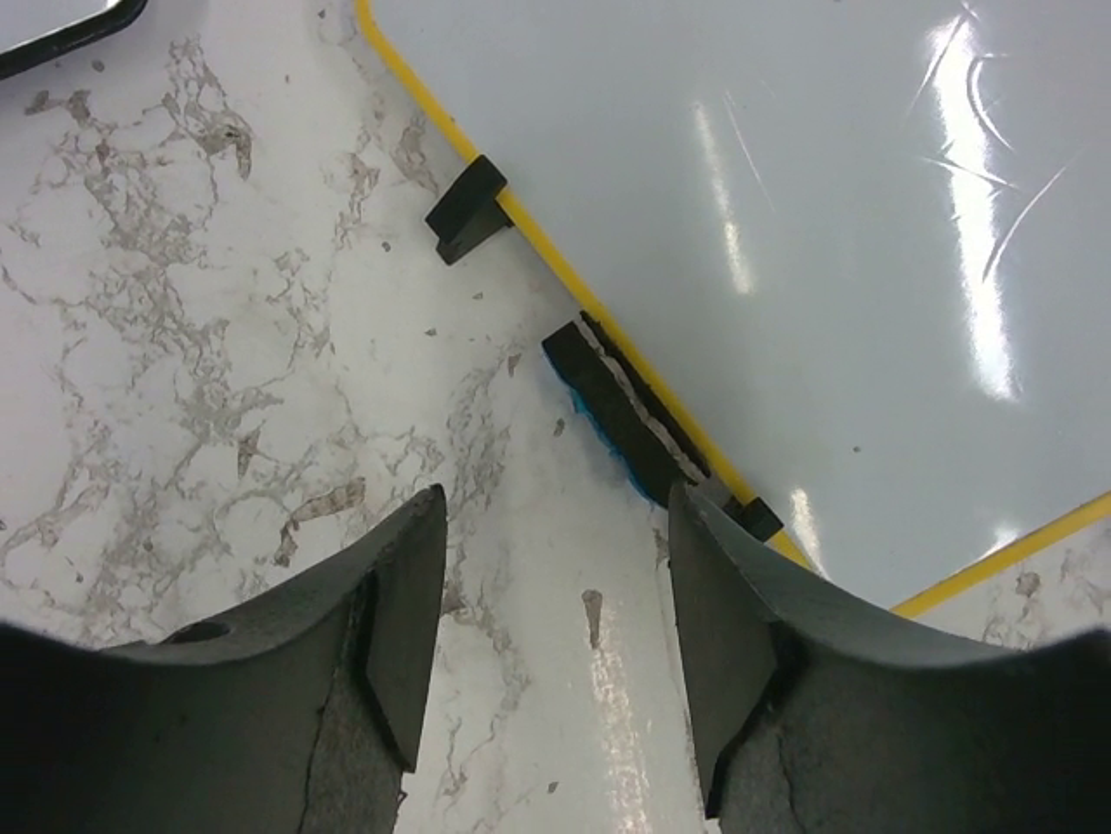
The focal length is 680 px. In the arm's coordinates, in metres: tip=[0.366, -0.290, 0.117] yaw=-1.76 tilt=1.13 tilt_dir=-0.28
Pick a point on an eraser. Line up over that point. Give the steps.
Eraser: pixel (618, 426)
Going straight down, the gripper lands at: (507, 538)
Offset right in the image ≈ 0.034 m
Offset up in the image ≈ 0.035 m
Image right, in the arm's axes = (cos(yaw), sin(yaw)) = (cos(-1.76), sin(-1.76)) = (-0.188, -0.982)
Image up, in the arm's axes = (-sin(yaw), cos(yaw)) = (0.982, -0.188)
Move = offset right × image right + offset up × image up = 0.034 × (-0.188, -0.982) + 0.035 × (0.982, -0.188) = (0.028, -0.040) m
Target = tip + move = (0.366, -0.290) + (0.028, -0.040) = (0.394, -0.330) m
Distance to move = √(0.028² + (-0.040)²) = 0.049 m
Lined up before moving (within 0.02 m)? 0.049 ≥ 0.02, so no
